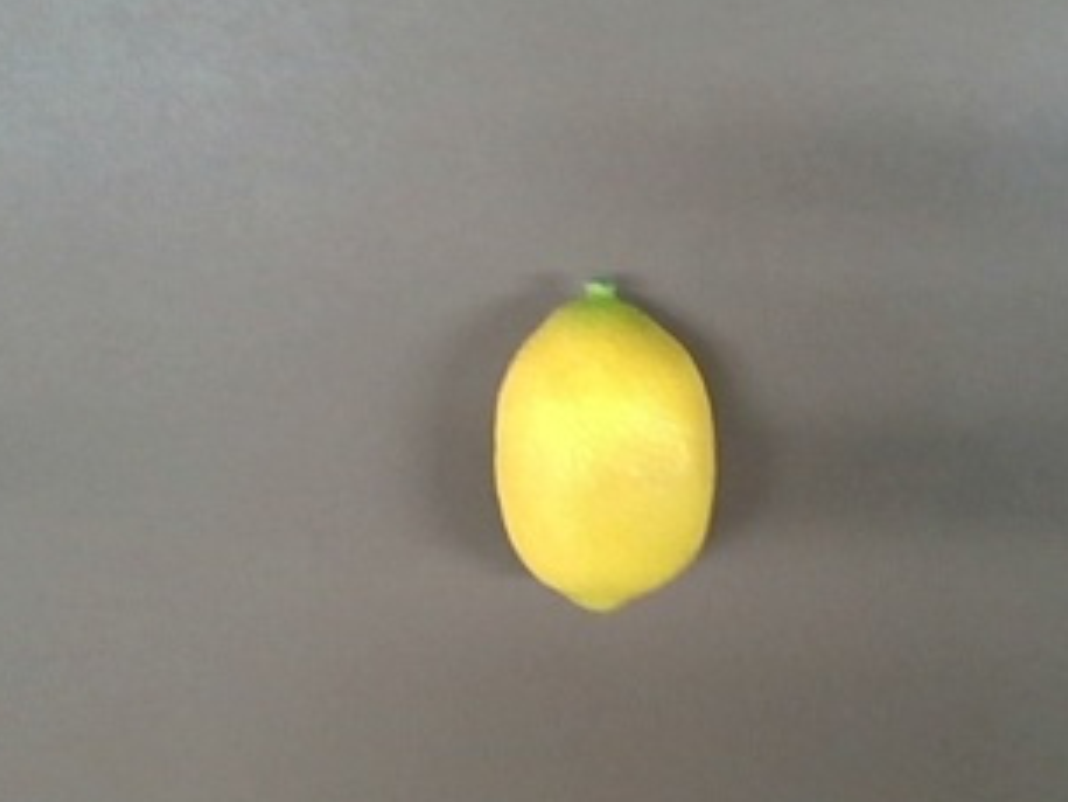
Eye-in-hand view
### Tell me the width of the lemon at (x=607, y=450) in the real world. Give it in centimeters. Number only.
7.4

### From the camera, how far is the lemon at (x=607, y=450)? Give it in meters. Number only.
0.363

